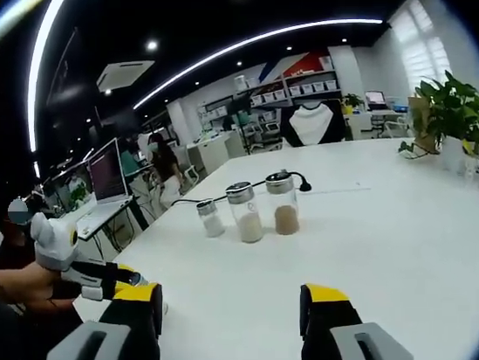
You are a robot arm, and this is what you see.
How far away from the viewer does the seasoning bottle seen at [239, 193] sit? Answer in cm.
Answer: 34.5 cm
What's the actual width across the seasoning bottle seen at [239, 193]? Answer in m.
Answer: 0.048 m
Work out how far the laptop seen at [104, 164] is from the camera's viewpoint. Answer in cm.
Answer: 65.2 cm
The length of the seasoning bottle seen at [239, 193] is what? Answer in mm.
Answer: 128 mm
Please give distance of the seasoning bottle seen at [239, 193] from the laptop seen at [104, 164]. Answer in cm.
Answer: 66.2 cm
